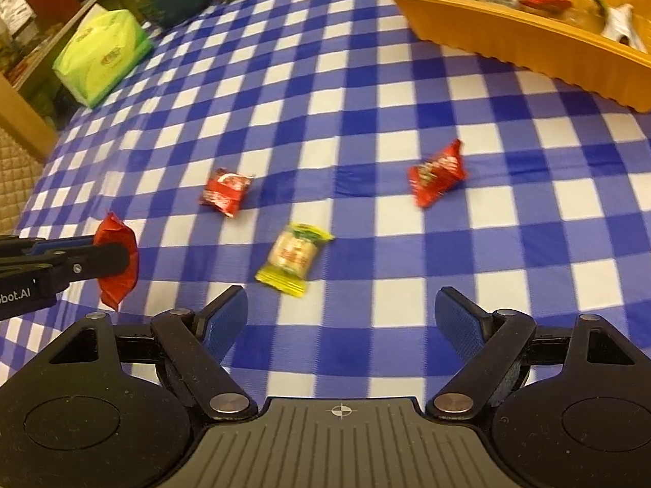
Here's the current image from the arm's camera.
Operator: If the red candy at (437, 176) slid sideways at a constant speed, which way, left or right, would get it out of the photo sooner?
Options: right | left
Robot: right
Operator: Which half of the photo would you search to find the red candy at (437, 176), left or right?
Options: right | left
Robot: right
